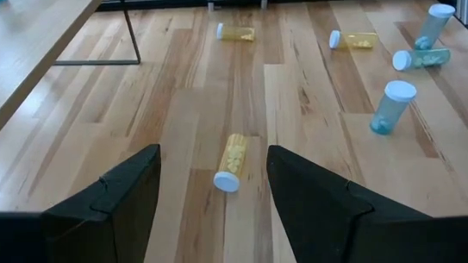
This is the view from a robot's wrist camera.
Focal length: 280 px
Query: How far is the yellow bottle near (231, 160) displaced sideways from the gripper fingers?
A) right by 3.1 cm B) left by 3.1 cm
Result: A) right by 3.1 cm
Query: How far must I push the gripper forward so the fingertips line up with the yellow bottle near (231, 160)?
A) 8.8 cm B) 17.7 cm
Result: B) 17.7 cm
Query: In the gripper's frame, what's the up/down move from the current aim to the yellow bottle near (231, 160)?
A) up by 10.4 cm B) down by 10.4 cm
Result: B) down by 10.4 cm
